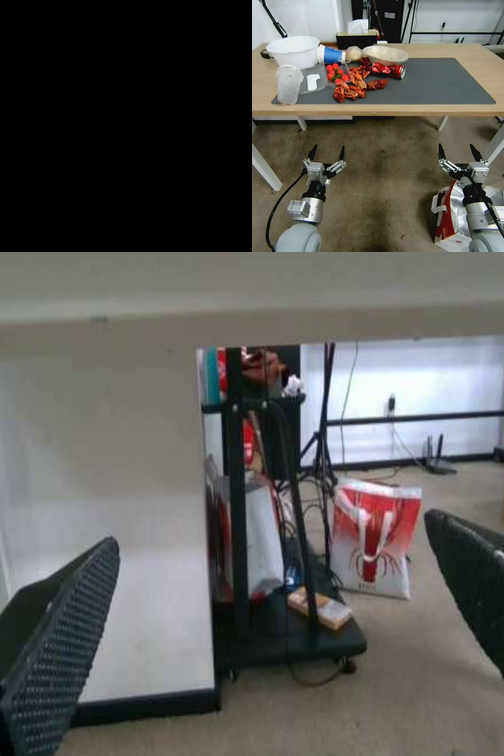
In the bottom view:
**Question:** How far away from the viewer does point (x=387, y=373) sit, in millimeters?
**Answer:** 2985 mm.

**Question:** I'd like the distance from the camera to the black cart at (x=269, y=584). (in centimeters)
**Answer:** 116.8 cm.

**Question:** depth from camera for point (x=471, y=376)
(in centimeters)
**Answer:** 305.5 cm.

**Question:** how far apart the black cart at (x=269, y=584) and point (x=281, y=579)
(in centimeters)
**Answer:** 3.9 cm.

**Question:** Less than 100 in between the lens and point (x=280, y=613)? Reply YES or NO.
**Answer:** YES.

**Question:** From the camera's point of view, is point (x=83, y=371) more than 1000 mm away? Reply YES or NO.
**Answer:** NO.

